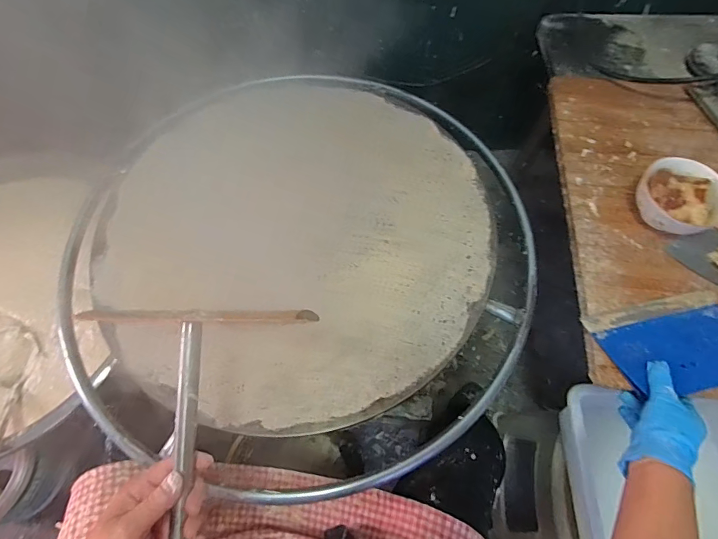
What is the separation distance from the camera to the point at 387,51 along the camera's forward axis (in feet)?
3.399

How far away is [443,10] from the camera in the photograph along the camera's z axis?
0.945 metres

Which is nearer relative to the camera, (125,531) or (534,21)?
(125,531)

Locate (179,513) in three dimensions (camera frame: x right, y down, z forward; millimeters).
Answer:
(-159, 215, 376)

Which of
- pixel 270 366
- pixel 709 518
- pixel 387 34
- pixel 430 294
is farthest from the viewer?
pixel 387 34

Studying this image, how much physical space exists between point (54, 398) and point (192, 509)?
0.509 metres

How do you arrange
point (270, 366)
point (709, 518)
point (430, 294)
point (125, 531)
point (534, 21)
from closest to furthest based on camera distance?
1. point (125, 531)
2. point (270, 366)
3. point (430, 294)
4. point (709, 518)
5. point (534, 21)

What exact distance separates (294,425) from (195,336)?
17.7cm

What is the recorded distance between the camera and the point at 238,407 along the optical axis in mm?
508

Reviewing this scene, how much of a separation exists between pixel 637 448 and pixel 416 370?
0.253 metres

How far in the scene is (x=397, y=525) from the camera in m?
0.534

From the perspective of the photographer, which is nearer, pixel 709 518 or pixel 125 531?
pixel 125 531

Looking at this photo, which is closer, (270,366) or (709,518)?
(270,366)

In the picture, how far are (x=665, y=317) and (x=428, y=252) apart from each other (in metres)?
0.335

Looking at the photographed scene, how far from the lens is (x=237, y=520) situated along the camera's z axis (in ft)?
1.945

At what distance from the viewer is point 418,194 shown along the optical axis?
63.2cm

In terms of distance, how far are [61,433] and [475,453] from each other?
37.21 inches

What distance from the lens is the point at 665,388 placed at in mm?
495

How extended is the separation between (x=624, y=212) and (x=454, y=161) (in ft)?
0.905

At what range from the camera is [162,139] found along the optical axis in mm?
670

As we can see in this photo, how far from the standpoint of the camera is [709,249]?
0.599 metres

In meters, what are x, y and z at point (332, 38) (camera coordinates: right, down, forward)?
(-0.064, -0.562, 0.989)

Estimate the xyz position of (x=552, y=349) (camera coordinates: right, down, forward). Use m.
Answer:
(0.516, 0.212, 1.107)
